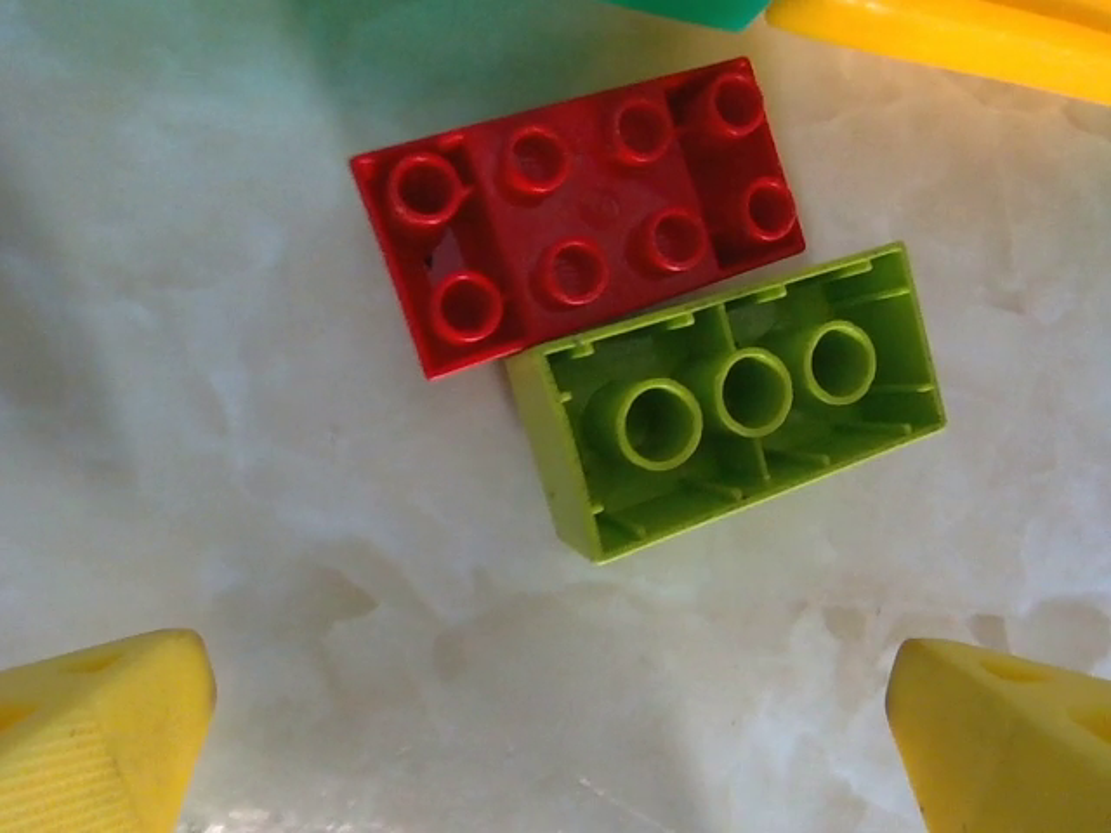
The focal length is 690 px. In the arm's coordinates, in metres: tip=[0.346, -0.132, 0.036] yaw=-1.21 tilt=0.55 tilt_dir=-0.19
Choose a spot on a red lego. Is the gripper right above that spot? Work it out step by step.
Red lego: at (533, 226)
Going straight down, the gripper lands at: (508, 625)
Gap right in the image ~ -0.002 m
Gap up in the image ~ 0.062 m
Image right, in the arm's axes = (cos(yaw), sin(yaw)) = (cos(-1.21), sin(-1.21)) = (0.353, -0.936)
Image up, in the arm's axes = (-sin(yaw), cos(yaw)) = (0.936, 0.353)
Move = gap right * image right + gap up * image up = -0.002 * (0.353, -0.936) + 0.062 * (0.936, 0.353) = (0.057, 0.024) m
New position = tip + move = (0.346, -0.132) + (0.057, 0.024) = (0.403, -0.108) m
Length of the move = sqrt(0.057**2 + 0.024**2) = 0.062 m
Lined up (within 0.02 m)? 0.062 >= 0.02, so no
